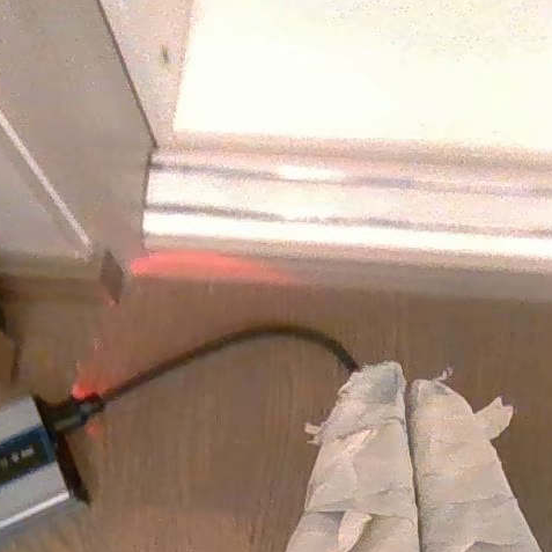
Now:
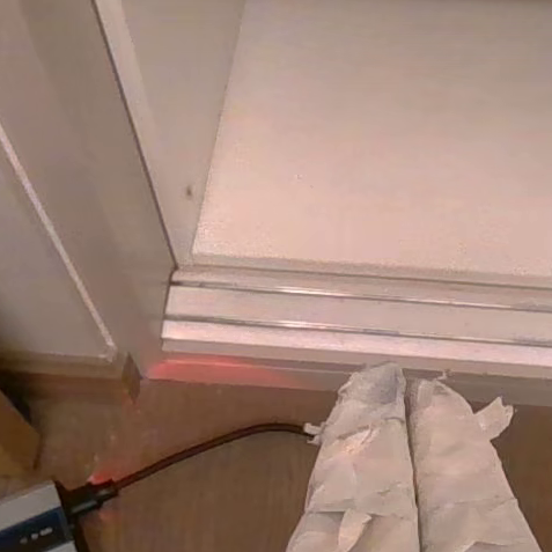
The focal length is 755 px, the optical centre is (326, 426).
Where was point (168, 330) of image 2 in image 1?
[149, 222]
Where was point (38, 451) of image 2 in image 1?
[15, 359]
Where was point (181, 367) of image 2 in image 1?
[166, 263]
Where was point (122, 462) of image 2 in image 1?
[107, 369]
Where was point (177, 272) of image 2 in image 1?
[156, 152]
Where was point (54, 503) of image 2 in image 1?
[35, 422]
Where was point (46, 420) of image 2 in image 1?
[21, 324]
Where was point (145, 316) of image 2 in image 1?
[121, 207]
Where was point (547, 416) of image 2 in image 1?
out of view
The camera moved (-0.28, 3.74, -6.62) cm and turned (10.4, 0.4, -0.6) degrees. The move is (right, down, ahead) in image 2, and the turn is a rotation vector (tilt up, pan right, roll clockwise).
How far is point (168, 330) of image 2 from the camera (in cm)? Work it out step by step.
Match in image 1: (149, 222)
Lens distortion: small
Without the rotation = (149, 222) rotated by (-10.4, -0.4, 0.6) degrees = (150, 362)
Disparity in y = 362 − 330 = 32 px
Pixels from centre = 362 − 426 = -64 px
Depth = (focal length × move down − pixels from centre × move ahead) / disparity = (755 × 3.74 − (-64) × (-6.62)) / 32 = (2823.7 − 423.68) / 32 = 2400.02 / 32 = 75.0 cm
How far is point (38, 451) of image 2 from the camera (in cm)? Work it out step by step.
Match in image 1: (15, 359)
Lens distortion: small
Without the rotation = (15, 359) rotated by (-10.4, -0.4, 0.6) degrees = (9, 493)
Disparity in y = 493 − 451 = 42 px
Pixels from centre = 493 − 426 = 67 px
Depth = (focal length × move down − pixels from centre × move ahead) / disparity = (755 × 3.74 − 67 × (-6.62)) / 42 = (2823.7 − (-443.54)) / 42 = 3267.24 / 42 = 77.8 cm
